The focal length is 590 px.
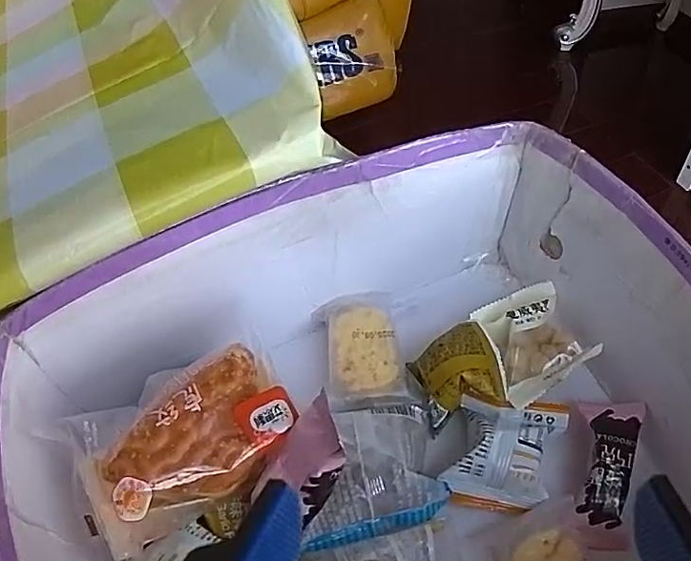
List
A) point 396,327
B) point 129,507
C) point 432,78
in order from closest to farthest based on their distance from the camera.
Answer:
point 129,507 < point 396,327 < point 432,78

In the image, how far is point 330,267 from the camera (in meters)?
0.330

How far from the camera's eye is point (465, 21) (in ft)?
5.119

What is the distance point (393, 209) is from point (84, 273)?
162mm

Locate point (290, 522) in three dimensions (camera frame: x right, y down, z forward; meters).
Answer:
(-0.012, 0.047, 0.109)

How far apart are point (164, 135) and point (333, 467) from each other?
0.173 m

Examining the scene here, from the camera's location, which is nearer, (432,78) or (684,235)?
(684,235)

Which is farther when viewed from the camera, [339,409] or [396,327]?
[396,327]

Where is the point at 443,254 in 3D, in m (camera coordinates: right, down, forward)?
(0.060, -0.016, 0.360)

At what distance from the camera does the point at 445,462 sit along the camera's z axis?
31.2cm

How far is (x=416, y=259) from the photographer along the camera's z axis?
35.3 cm

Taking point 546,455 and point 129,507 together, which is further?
point 546,455

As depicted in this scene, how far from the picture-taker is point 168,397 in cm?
25.2

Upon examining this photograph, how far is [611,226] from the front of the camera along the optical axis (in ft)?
0.923

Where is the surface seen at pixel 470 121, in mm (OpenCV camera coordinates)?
(264, -355, 1250)

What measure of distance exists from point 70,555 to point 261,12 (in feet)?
0.907

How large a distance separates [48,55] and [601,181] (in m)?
0.357

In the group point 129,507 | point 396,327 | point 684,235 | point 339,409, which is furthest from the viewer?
point 684,235

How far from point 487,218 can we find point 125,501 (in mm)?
254

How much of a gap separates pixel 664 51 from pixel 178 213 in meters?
1.724

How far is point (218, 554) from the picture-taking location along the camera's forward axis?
9.1 centimetres

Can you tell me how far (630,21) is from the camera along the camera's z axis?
1503 millimetres

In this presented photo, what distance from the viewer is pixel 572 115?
125.9cm
